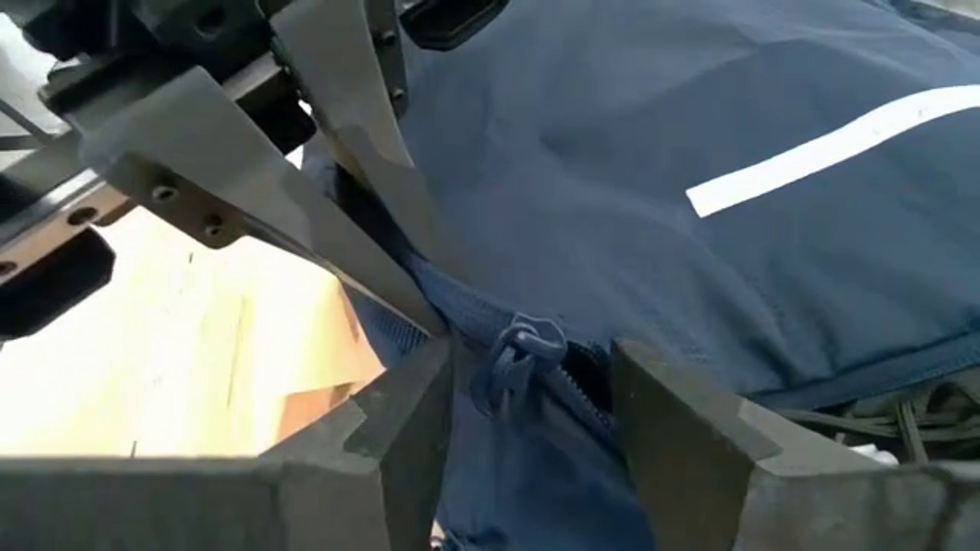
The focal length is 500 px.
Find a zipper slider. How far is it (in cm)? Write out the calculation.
Pixel: (529, 351)
Edges: (475, 401), (553, 323)
Apparent size = √((553 − 475)² + (401 − 323)²) = 110 px
True size ≈ 2.7 cm
Distance = focal length × true size ÷ apparent size = 500 × 2.7 ÷ 110 = 12.3 cm
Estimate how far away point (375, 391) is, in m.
0.077
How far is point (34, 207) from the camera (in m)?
0.112
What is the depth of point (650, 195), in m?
0.174
